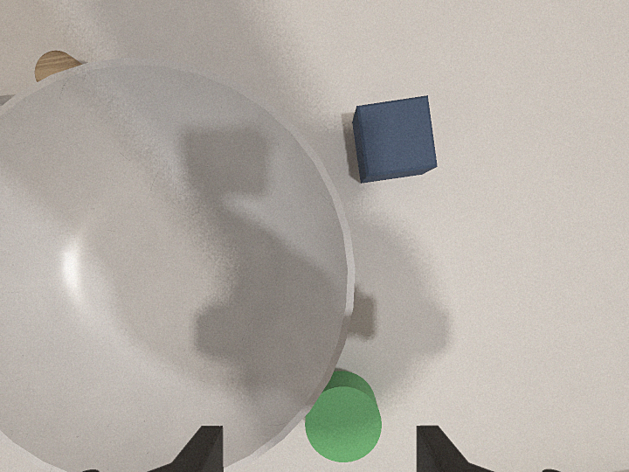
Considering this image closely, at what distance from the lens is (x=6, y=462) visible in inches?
8.79

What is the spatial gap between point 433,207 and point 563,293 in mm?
78

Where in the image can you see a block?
(394, 139)

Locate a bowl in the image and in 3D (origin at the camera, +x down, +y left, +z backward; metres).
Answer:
[162, 268], at (0.017, 0.077, -0.215)

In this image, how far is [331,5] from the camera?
214 mm

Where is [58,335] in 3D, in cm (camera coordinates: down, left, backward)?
(4.8, 12.5, -20.7)

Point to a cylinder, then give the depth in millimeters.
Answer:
(344, 419), 197 millimeters

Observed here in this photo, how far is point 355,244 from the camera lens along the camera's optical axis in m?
0.216

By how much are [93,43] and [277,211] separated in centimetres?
13.0

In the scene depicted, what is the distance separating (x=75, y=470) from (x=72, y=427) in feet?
0.065

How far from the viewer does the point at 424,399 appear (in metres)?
0.218

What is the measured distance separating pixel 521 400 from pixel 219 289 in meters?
0.163

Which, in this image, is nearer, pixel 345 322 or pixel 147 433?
pixel 345 322

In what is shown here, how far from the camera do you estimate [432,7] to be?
0.697ft

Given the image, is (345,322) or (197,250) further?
(197,250)

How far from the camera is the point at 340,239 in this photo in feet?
0.573

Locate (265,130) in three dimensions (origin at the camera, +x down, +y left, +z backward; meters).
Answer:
(-0.045, 0.021, -0.182)

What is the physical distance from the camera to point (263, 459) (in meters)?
0.220

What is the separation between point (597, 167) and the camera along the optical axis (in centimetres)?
21.3
